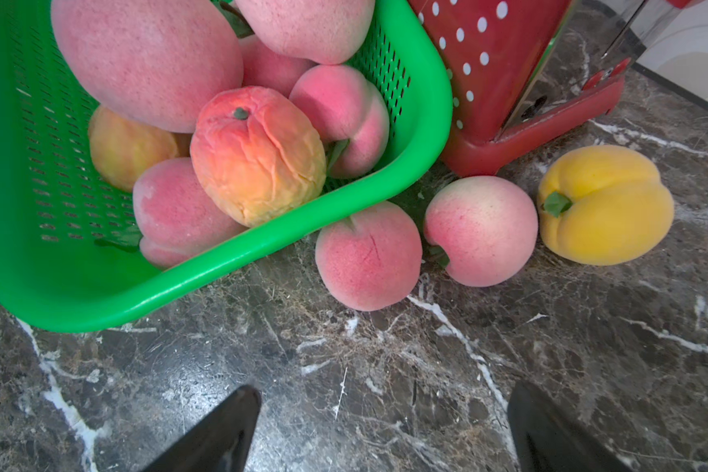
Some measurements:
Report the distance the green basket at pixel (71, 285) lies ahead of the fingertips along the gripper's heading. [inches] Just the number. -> 2.2
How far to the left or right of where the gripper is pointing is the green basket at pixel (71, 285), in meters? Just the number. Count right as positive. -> -0.168
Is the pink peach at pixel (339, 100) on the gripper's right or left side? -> left
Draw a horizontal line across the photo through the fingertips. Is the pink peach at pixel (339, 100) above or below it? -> above
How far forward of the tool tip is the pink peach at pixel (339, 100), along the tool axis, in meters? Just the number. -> 0.135
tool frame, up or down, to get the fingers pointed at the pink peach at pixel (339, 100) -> up
